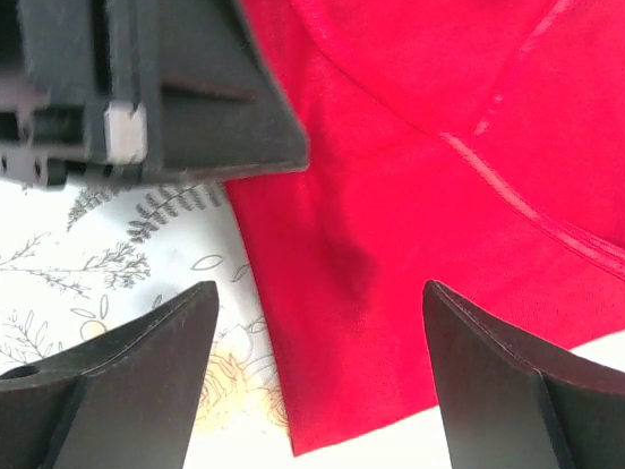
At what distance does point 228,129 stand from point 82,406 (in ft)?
0.265

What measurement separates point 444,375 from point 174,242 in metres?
0.108

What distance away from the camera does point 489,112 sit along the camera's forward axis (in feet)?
0.641

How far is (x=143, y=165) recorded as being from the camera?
0.297ft

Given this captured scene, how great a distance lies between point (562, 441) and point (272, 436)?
16.2 centimetres

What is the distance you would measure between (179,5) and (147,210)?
0.080 meters

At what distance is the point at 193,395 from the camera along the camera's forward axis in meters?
0.124

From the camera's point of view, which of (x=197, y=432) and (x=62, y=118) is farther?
(x=197, y=432)

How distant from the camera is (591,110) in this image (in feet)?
0.693

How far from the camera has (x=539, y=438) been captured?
0.068 m

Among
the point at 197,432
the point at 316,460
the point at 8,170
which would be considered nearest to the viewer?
the point at 8,170

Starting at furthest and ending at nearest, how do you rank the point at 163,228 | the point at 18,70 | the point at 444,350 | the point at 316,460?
the point at 316,460, the point at 163,228, the point at 444,350, the point at 18,70

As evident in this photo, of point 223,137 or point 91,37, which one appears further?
point 223,137

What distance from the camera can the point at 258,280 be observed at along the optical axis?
18.3 centimetres

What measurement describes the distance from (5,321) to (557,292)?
247 mm

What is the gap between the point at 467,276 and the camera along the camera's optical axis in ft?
0.689

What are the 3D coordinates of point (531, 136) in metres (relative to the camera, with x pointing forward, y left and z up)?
(0.205, -0.103, 0.046)

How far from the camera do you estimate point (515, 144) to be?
0.666 ft

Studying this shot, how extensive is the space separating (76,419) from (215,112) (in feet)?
0.269

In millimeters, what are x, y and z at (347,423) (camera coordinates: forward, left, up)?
(209, -16, -89)

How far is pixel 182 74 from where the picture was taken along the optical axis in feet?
0.363

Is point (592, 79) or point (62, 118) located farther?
point (592, 79)

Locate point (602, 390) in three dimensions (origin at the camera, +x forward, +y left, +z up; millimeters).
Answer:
(60, -40, -22)
